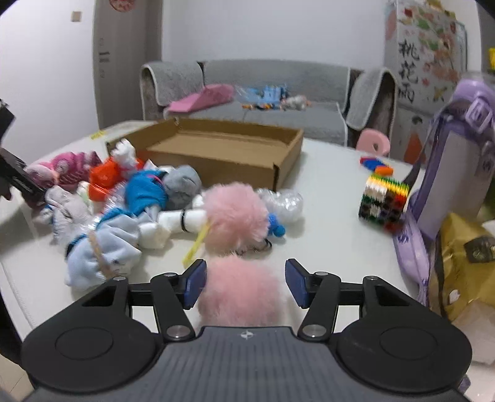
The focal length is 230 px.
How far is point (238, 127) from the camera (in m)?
0.47
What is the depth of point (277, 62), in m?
1.43
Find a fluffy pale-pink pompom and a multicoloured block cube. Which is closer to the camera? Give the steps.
Fluffy pale-pink pompom: at (236, 212), depth ≈ 19.3 cm
Multicoloured block cube: at (384, 198), depth ≈ 22.0 cm
Depths: 19.3 < 22.0
Closer: fluffy pale-pink pompom
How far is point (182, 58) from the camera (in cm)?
173.7
